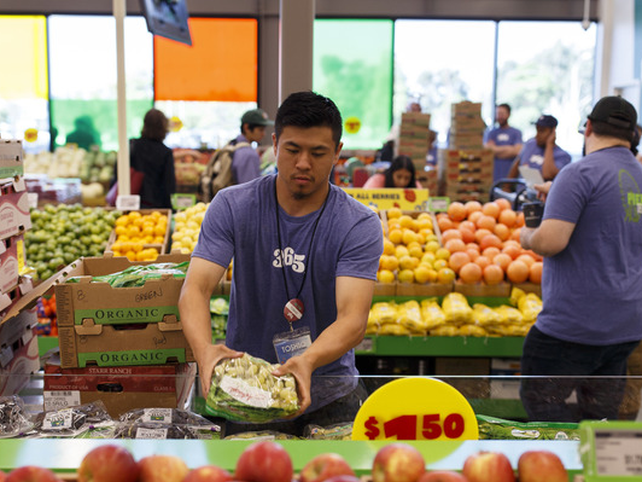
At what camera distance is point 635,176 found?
10.2 feet

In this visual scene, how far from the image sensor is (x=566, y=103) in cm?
1257

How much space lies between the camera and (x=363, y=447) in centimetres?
151

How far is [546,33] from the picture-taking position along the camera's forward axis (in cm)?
1236

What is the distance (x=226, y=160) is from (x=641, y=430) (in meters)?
5.12

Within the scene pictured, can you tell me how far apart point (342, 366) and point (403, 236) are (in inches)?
104

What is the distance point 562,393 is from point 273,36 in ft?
34.2

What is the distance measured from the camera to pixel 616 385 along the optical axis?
7.40 ft

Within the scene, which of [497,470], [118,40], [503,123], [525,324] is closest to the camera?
[497,470]

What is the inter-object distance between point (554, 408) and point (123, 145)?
154 inches

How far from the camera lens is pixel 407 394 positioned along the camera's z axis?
1.73 m

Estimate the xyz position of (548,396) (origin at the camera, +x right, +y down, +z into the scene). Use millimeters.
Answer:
(720, 495, 2277)

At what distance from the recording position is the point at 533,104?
12418 mm

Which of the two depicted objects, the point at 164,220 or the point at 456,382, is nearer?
the point at 456,382

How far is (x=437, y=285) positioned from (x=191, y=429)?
270 centimetres

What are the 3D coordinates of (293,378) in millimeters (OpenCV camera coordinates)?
(-69, 348, 1762)

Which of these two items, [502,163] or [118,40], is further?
[502,163]

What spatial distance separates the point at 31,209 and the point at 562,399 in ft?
14.6

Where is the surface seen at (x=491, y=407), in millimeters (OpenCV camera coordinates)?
(532, 521, 2228)

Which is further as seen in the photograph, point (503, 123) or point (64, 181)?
point (503, 123)

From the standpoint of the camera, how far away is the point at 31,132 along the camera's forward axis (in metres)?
8.45

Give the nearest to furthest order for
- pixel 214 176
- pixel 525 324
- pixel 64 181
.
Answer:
pixel 525 324, pixel 214 176, pixel 64 181

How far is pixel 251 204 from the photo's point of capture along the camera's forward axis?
2.28m
